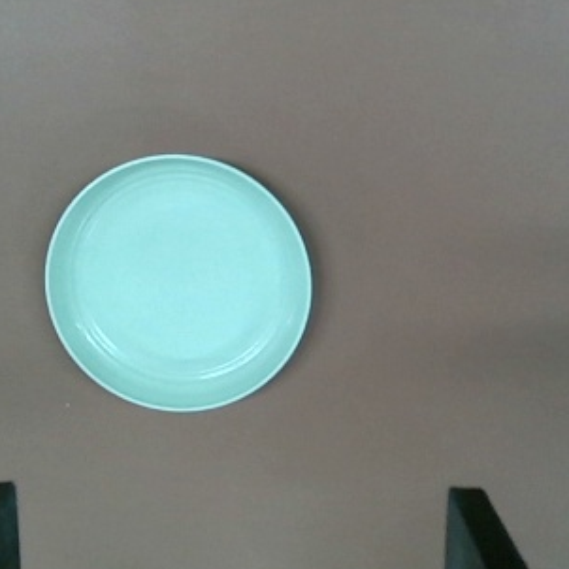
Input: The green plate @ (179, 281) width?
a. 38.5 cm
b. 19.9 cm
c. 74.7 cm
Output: b
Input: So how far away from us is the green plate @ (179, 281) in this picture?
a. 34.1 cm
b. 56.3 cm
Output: b
